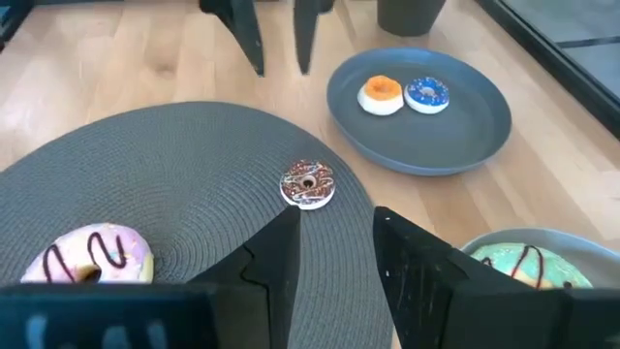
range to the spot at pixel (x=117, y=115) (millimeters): 345
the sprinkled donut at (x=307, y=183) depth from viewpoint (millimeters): 282
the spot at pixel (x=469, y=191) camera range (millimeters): 293
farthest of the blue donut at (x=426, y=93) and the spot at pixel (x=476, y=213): blue donut at (x=426, y=93)
